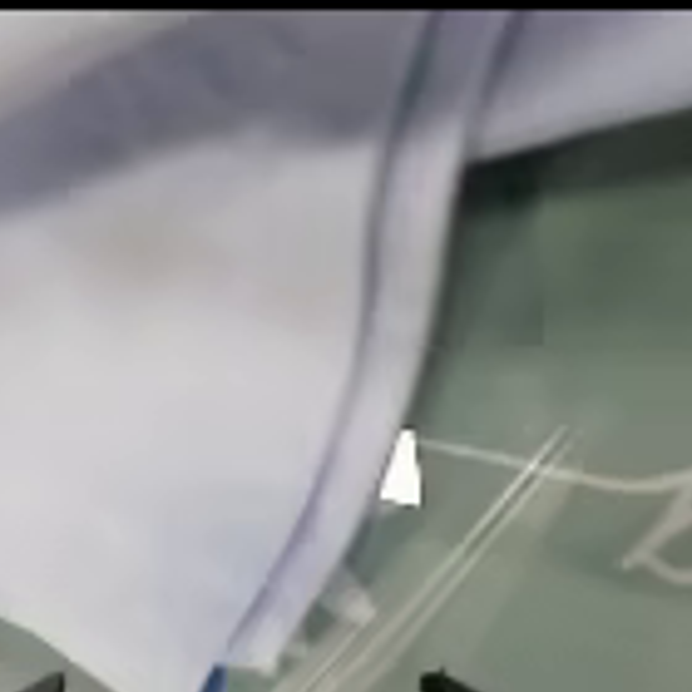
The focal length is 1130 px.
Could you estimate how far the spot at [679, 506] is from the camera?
about 15.0 cm

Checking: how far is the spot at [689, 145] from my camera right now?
about 13.1 cm

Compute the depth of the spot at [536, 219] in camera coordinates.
about 14.4 cm

